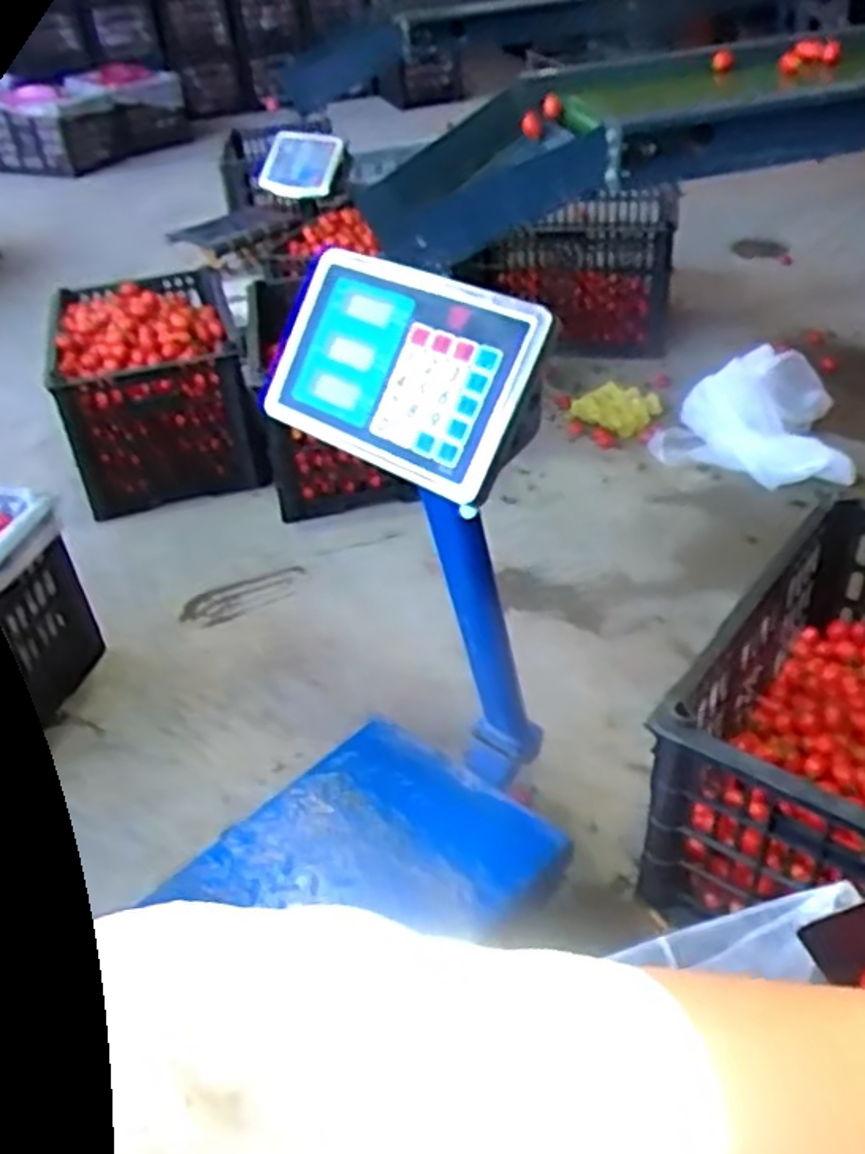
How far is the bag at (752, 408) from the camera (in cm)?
173.0
